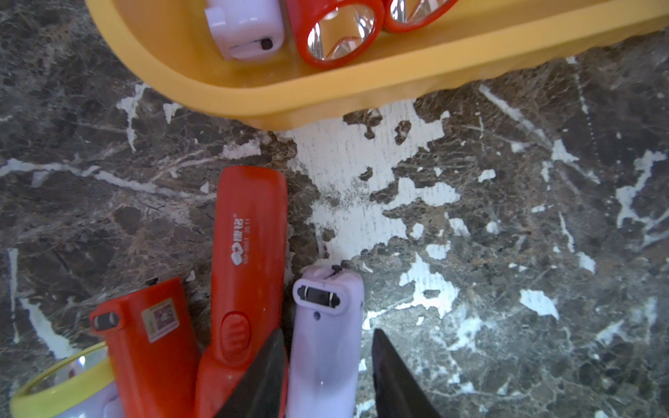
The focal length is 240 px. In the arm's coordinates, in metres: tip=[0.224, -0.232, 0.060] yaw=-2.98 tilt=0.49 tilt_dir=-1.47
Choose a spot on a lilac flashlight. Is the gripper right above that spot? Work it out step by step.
Lilac flashlight: at (327, 300)
Spot straight below the gripper: (326, 322)
Error right in the image ≈ 0.000 m
Error up in the image ≈ 0.010 m
Image right, in the arm's axes = (cos(yaw), sin(yaw)) = (cos(-2.98), sin(-2.98)) = (-0.987, -0.161)
Image up, in the arm's axes = (-sin(yaw), cos(yaw)) = (0.161, -0.987)
Move = error right × image right + error up × image up = 0.000 × (-0.987, -0.161) + 0.010 × (0.161, -0.987) = (0.002, -0.010) m
New position = tip + move = (0.224, -0.232) + (0.002, -0.010) = (0.226, -0.242) m
Distance to move = √(0.002² + (-0.010)²) = 0.010 m
Lined up (within 0.02 m)? 0.010 < 0.02, so yes
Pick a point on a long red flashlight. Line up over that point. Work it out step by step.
Long red flashlight: at (250, 231)
Spot straight below the gripper: (326, 322)
Error right in the image ≈ -0.036 m
Error up in the image ≈ 0.041 m
Image right, in the arm's axes = (cos(yaw), sin(yaw)) = (cos(-2.98), sin(-2.98)) = (-0.987, -0.161)
Image up, in the arm's axes = (-sin(yaw), cos(yaw)) = (0.161, -0.987)
Move = error right × image right + error up × image up = -0.036 × (-0.987, -0.161) + 0.041 × (0.161, -0.987) = (0.042, -0.035) m
New position = tip + move = (0.224, -0.232) + (0.042, -0.035) = (0.266, -0.267) m
Distance to move = √(0.042² + (-0.035)²) = 0.055 m
Lined up to begin with (within 0.02 m)? 0.055 ≥ 0.02, so no
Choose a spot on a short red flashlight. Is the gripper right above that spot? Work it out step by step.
Short red flashlight: at (148, 335)
Spot straight below the gripper: (326, 322)
Error right in the image ≈ -0.085 m
Error up in the image ≈ -0.007 m
Image right, in the arm's axes = (cos(yaw), sin(yaw)) = (cos(-2.98), sin(-2.98)) = (-0.987, -0.161)
Image up, in the arm's axes = (-sin(yaw), cos(yaw)) = (0.161, -0.987)
Move = error right × image right + error up × image up = -0.085 × (-0.987, -0.161) + (-0.007) × (0.161, -0.987) = (0.083, 0.021) m
New position = tip + move = (0.224, -0.232) + (0.083, 0.021) = (0.307, -0.211) m
Distance to move = √(0.083² + 0.021²) = 0.086 m
Lined up (within 0.02 m)? 0.086 ≥ 0.02, so no
